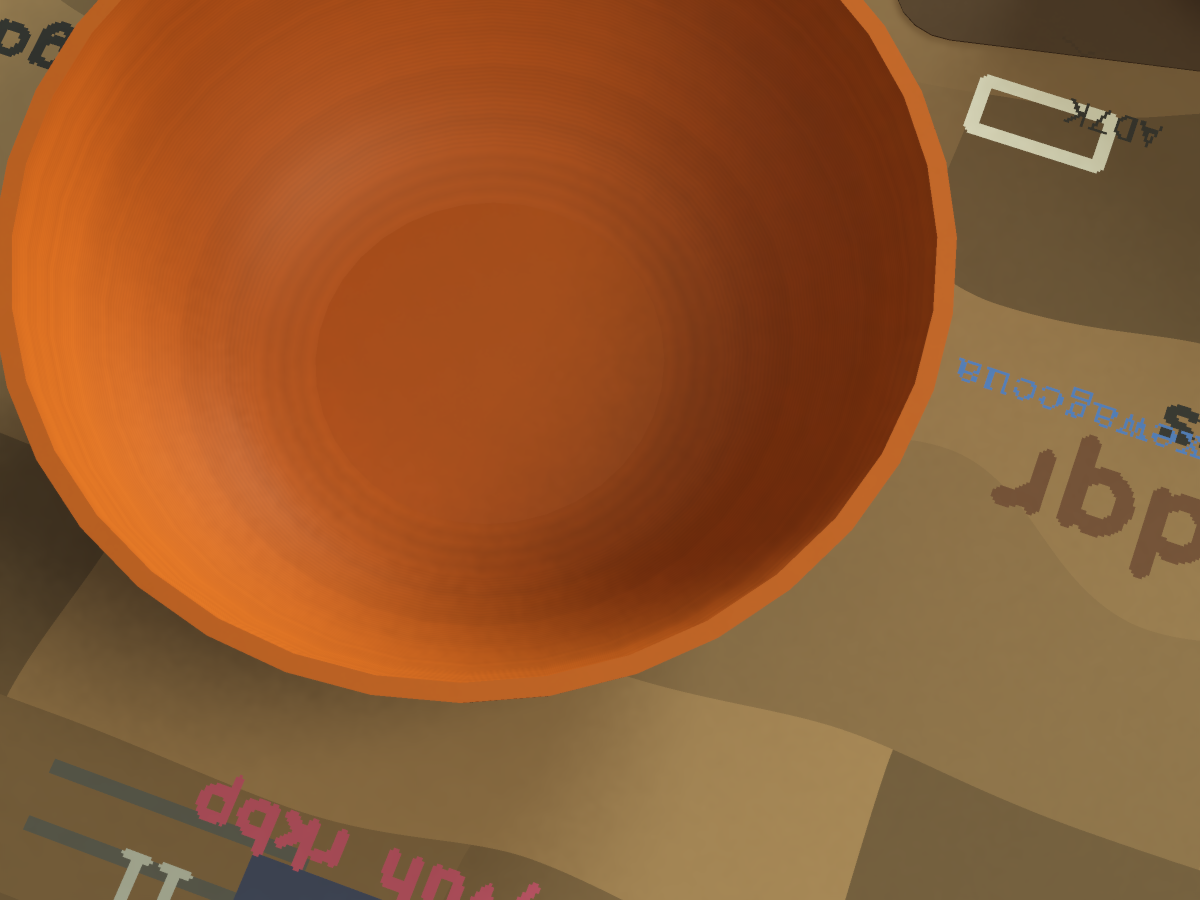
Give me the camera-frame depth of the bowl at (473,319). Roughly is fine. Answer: About 18 inches.
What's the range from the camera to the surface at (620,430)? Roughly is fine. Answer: About 17 inches.
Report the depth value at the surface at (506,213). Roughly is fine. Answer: About 18 inches.
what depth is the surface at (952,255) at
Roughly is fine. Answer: About 16 inches.
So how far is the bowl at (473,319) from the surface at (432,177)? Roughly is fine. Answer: About 1 inch.
